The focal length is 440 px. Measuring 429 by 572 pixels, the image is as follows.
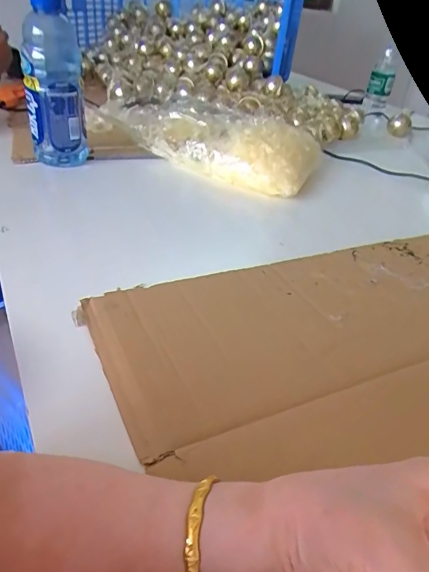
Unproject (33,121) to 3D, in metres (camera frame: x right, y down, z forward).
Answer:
(-0.284, -0.260, 0.690)

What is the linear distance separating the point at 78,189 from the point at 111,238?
6.60 inches

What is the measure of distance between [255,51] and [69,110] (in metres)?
0.749

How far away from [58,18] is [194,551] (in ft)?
2.424

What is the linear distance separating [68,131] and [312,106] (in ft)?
2.011

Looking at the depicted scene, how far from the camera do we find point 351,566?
16.6 cm

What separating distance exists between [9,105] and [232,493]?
1.057m

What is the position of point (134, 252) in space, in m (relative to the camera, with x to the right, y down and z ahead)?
(-0.184, -0.078, 1.008)

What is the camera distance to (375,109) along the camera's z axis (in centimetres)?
120.8

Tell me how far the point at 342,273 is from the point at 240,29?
107.6 cm

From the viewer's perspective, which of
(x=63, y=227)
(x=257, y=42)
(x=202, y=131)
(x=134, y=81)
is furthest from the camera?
(x=257, y=42)

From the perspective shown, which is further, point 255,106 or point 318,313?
point 255,106

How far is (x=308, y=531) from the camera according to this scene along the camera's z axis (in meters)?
0.184

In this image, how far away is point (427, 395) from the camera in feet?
1.229

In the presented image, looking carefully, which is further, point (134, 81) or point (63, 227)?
point (134, 81)

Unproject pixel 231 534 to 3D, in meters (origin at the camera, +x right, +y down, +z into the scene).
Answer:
(0.008, 0.110, 0.194)

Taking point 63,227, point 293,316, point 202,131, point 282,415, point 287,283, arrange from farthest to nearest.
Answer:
point 63,227 > point 202,131 > point 287,283 > point 293,316 > point 282,415

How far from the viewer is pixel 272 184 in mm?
691

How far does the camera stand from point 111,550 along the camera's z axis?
0.199 meters

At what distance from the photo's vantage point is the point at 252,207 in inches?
28.72

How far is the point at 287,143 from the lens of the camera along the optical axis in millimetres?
728

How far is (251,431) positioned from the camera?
327mm

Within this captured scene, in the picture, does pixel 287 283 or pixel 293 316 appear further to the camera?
pixel 287 283
